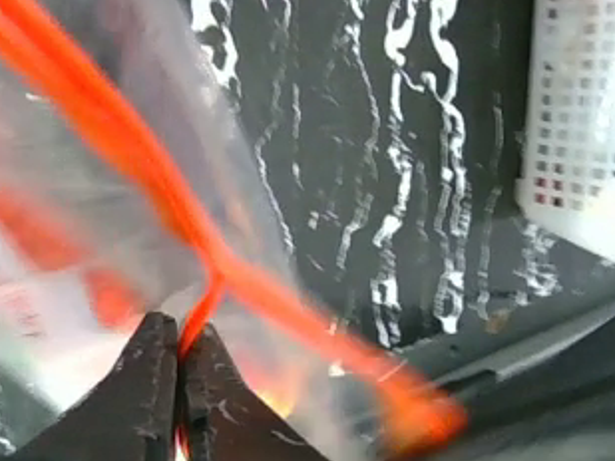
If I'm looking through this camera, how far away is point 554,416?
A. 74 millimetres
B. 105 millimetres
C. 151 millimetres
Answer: C
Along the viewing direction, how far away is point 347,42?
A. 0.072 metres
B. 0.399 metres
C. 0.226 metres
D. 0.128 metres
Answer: B
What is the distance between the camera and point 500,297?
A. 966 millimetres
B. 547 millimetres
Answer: B
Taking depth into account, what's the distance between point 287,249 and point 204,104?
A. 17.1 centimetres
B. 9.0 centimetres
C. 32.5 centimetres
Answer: B
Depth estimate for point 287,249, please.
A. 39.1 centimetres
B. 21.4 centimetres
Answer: A
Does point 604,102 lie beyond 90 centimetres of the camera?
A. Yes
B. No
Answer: B
